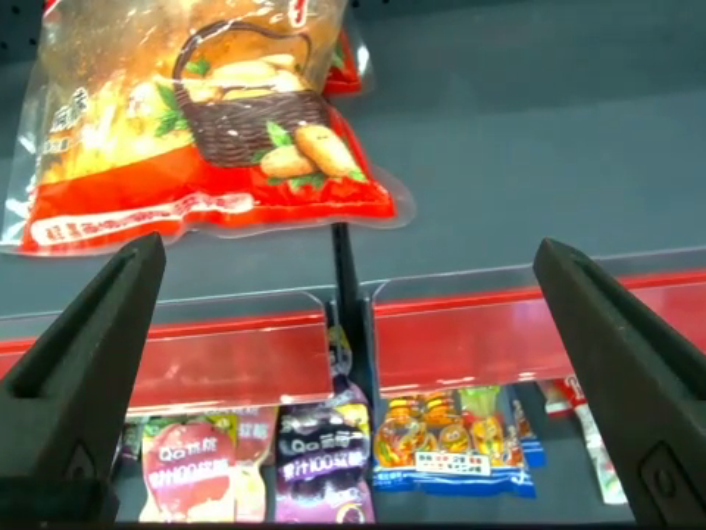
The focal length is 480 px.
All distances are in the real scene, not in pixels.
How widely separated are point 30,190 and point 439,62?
264 mm

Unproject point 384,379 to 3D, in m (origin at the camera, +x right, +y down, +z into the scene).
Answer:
(0.013, 0.050, 0.211)

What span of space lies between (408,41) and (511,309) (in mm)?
241

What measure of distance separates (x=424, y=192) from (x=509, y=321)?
7.5 centimetres

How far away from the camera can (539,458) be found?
20.97 inches

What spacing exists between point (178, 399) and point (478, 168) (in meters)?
0.182

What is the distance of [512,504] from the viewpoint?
1.688 feet

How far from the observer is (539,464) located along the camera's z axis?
0.531 meters

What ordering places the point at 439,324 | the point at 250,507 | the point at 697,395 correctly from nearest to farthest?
the point at 697,395
the point at 439,324
the point at 250,507

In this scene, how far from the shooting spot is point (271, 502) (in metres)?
0.552

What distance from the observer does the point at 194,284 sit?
0.200 metres

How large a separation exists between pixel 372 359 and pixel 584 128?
0.173 m

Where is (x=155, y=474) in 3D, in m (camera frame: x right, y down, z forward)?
(-0.240, 0.254, 0.558)

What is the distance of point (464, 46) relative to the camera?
34.6 cm

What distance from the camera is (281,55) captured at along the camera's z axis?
0.831 ft

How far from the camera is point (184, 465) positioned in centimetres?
56.6

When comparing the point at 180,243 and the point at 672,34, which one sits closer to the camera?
the point at 180,243

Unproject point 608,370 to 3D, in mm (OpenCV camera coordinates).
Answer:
(51, 21, 100)

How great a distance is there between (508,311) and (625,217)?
0.241 feet

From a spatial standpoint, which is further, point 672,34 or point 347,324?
point 672,34

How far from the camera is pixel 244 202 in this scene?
223mm

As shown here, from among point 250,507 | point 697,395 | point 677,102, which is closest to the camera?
point 697,395
